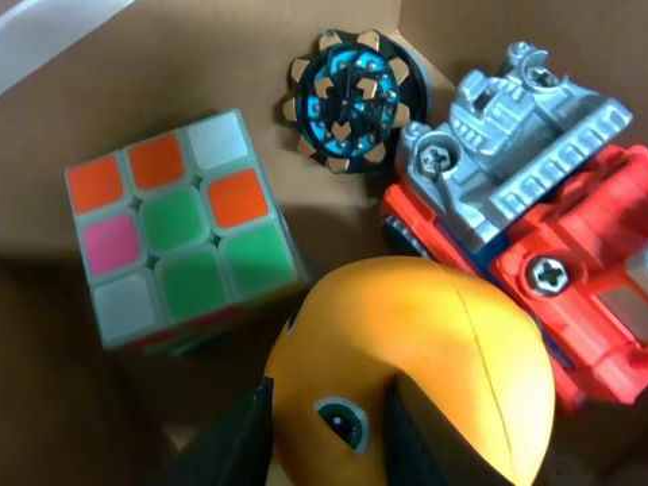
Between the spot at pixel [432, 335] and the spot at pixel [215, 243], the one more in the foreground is the spot at pixel [432, 335].
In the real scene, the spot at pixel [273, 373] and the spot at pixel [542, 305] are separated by 7.0 centimeters, point to point.
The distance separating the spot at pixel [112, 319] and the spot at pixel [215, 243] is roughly 3.4 centimeters.
